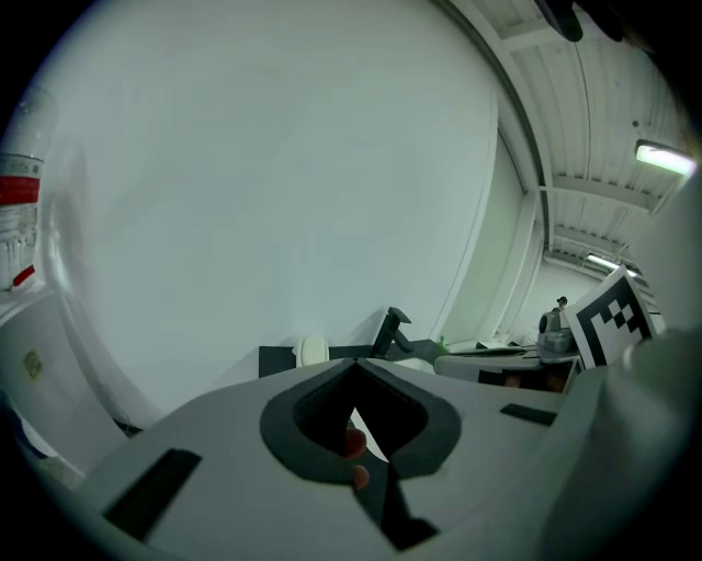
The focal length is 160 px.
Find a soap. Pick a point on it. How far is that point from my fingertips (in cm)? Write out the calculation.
Where the fingertips would meet: pixel (363, 354), depth ~ 11.0 cm
Soap: pixel (315, 350), depth ~ 39.8 cm
Ahead = object depth - fingertip depth = 39.8 - 11.0 = 28.8 cm
Right of the fingertips ~ -10.2 cm
Down from the fingertips ~ 12.9 cm
Distance = sqrt(ahead**2 + right**2 + down**2) = sqrt(28.8**2 + (-10.2)**2 + 12.9**2) = 33.2 cm
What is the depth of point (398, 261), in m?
0.523
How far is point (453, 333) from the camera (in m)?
1.307
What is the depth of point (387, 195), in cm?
43.0
